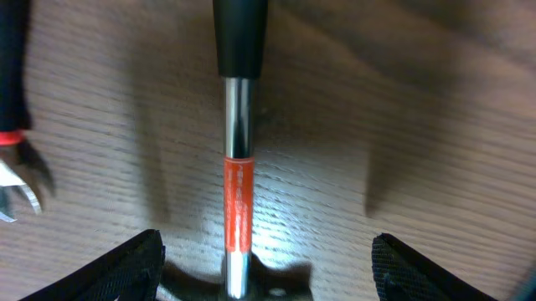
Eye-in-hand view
Does moving the screwdriver at pixel (239, 13) rightward, as the camera sees it, eat into the gap between it and the pliers at pixel (25, 170)?
1. no 2. yes
=> 1
If this photo were rotated 360 degrees, which side would the pliers at pixel (25, 170) be on, right or left?
1. left 2. right
=> 1
